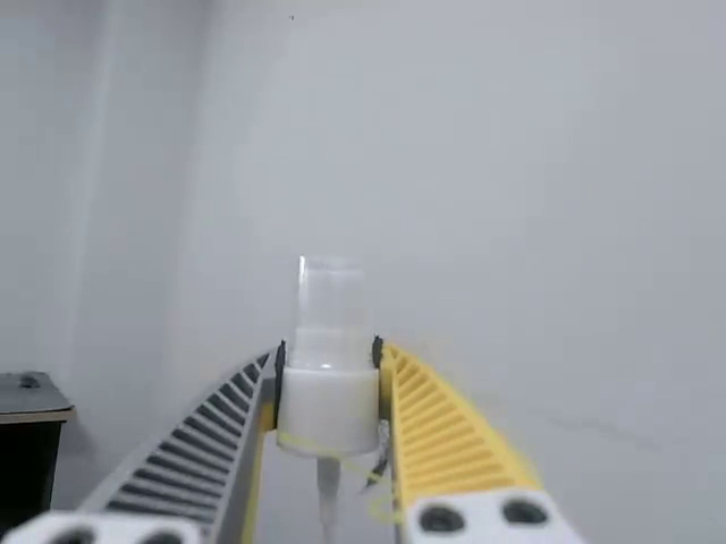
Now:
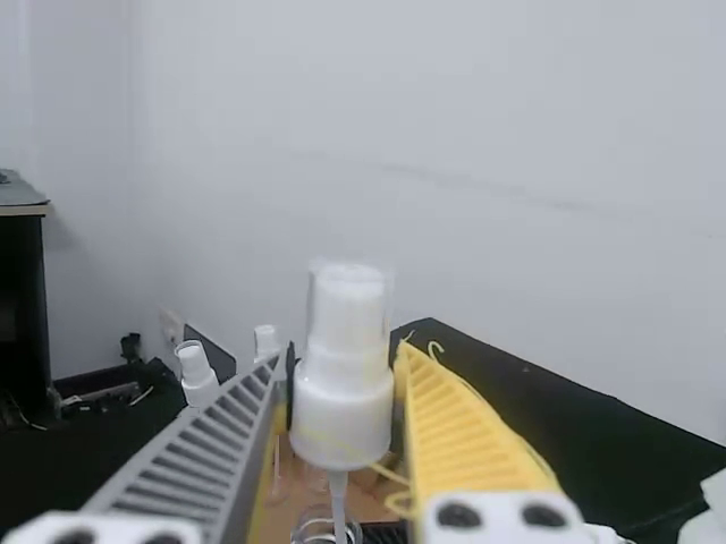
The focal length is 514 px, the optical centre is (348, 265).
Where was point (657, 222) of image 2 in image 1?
[680, 488]
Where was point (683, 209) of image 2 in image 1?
[703, 475]
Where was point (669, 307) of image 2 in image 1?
out of view
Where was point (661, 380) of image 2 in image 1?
out of view
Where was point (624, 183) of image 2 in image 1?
[639, 445]
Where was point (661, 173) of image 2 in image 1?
[674, 437]
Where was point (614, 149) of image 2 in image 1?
[622, 410]
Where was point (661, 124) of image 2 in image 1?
[663, 388]
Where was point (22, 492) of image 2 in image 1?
out of view
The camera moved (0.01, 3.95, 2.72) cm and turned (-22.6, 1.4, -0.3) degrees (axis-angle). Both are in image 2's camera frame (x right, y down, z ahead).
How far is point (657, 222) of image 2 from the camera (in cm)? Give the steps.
Match in image 1: (680, 488)
Lens distortion: small
Corrected for the turn = (680, 488) rotated by (22.6, -1.4, 0.3) degrees = (636, 273)
Parallax in y = 273 - 222 = 51 px
Pixels from centre = 273 - 265 = 8 px
Depth = (focal length * move down - pixels from centre * move ahead) / parallax = (514 * 3.95 - 8 * 2.72) / 51 = (2030.3 - 21.76) / 51 = 2008.54 / 51 = 39.4 cm
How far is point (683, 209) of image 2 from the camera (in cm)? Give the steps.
Match in image 1: (703, 475)
Lens distortion: small
Corrected for the turn = (703, 475) rotated by (22.6, -1.4, 0.3) degrees = (659, 262)
Parallax in y = 262 - 209 = 53 px
Pixels from centre = 262 - 265 = -3 px
Depth = (focal length * move down - pixels from centre * move ahead) / parallax = (514 * 3.95 - (-3) * 2.72) / 53 = (2030.3 - (-8.16)) / 53 = 2038.46 / 53 = 38.5 cm
